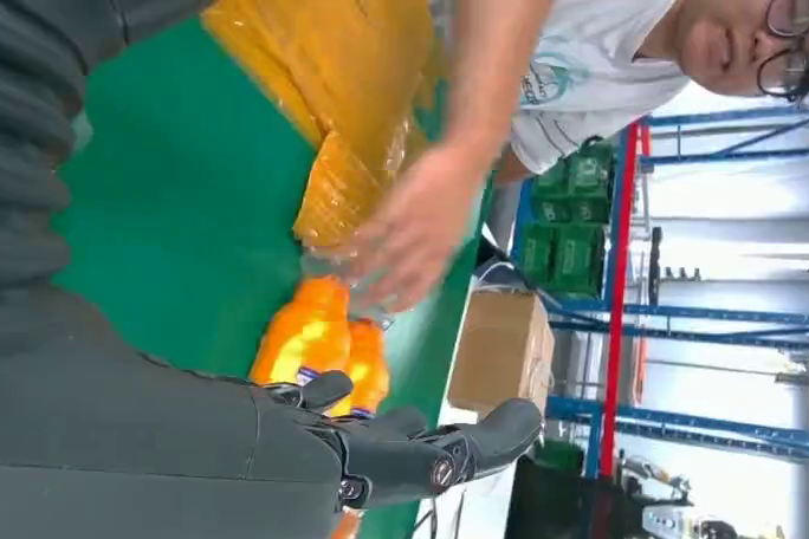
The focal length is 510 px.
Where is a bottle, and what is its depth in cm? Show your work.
Location: (306, 339)
Edge pixels: (267, 330), (349, 330)
Size in pixels = 349 - 267 = 82 px
Actual size ≈ 7.5 cm
Distance = focal length · actual size / size in pixels = 510 · 7.5 / 82 = 46.6 cm
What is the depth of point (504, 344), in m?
0.873
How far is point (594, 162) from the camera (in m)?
2.825
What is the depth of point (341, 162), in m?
0.545
